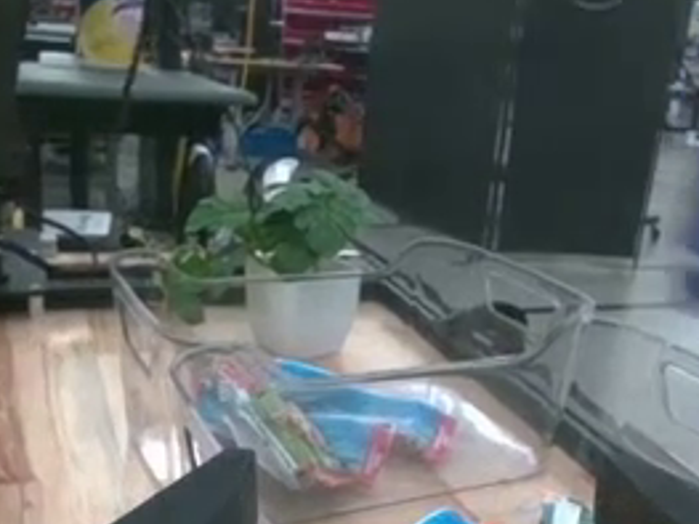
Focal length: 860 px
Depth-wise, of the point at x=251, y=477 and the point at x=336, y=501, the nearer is the point at x=251, y=477.
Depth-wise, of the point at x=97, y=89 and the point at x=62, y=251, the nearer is the point at x=62, y=251.
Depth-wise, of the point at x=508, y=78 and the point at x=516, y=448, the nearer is the point at x=516, y=448.
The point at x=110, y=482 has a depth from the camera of 0.463 meters.
